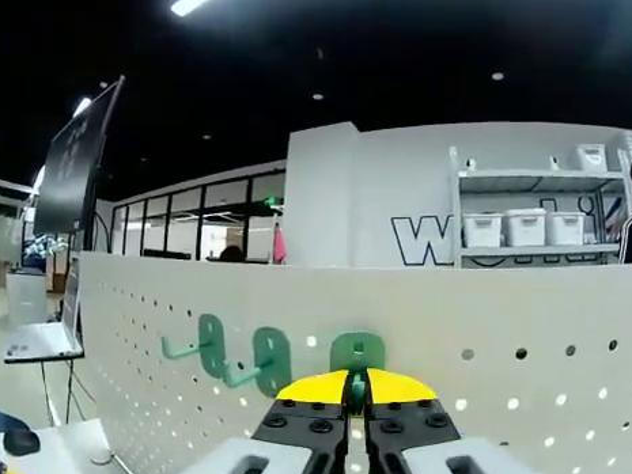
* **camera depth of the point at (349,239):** 270 cm
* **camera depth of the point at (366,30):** 167 cm
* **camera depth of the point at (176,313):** 20 cm
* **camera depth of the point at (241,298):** 17 cm
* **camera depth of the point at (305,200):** 288 cm
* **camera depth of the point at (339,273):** 14 cm
